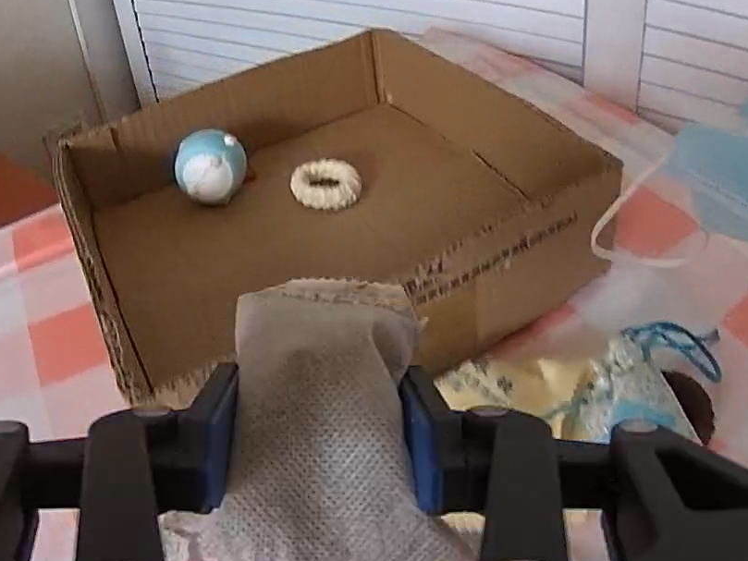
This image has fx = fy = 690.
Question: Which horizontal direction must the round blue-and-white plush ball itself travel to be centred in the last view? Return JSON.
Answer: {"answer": "right"}

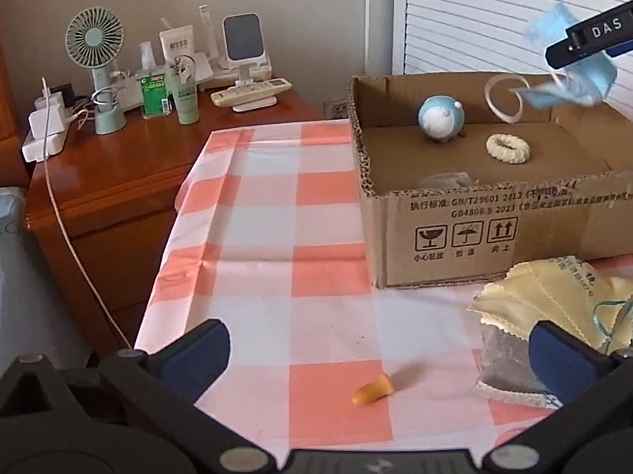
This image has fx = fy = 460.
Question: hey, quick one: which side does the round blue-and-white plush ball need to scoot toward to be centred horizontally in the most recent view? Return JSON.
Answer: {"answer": "left"}

